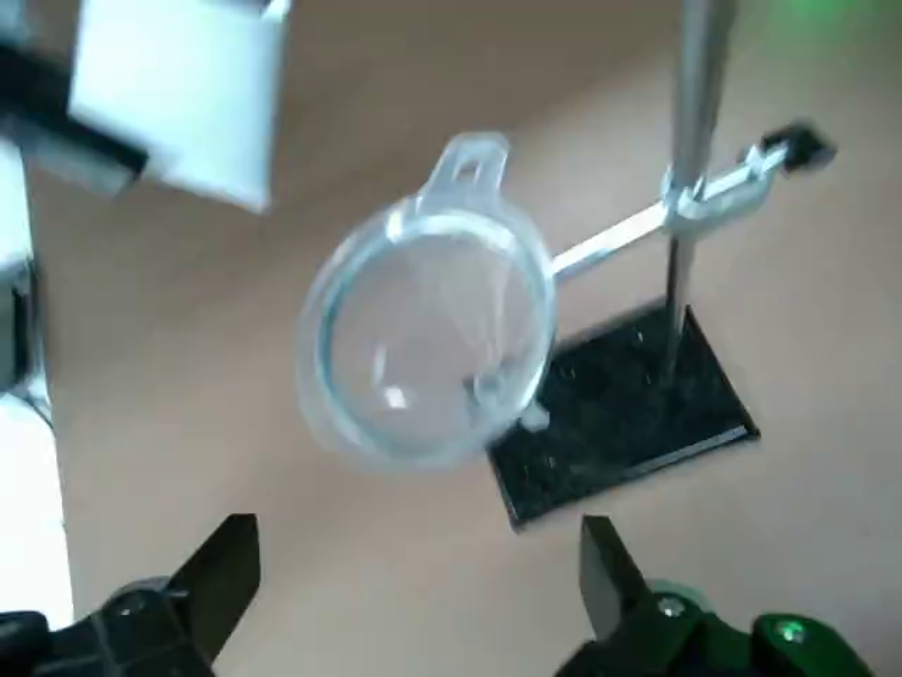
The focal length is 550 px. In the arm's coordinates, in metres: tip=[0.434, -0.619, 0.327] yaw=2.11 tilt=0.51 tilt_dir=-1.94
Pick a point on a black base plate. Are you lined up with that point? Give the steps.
Black base plate: at (622, 426)
Going straight down, the gripper lands at: (577, 504)
Gap right in the picture ≈ 0.041 m
Gap up in the picture ≈ 0.062 m
Picture right, in the arm's axes = (cos(yaw), sin(yaw)) = (cos(2.11), sin(2.11)) = (-0.513, 0.858)
Picture up, in the arm's axes = (-sin(yaw), cos(yaw)) = (-0.858, -0.513)
Move = gap right × picture right + gap up × picture up = 0.041 × (-0.513, 0.858) + 0.062 × (-0.858, -0.513) = (-0.074, 0.003) m
Goal = tip + move = (0.434, -0.619) + (-0.074, 0.003) = (0.360, -0.616) m
Distance to move = √((-0.074)² + 0.003²) = 0.074 m
Lined up (within 0.02 m)? 0.074 ≥ 0.02, so no
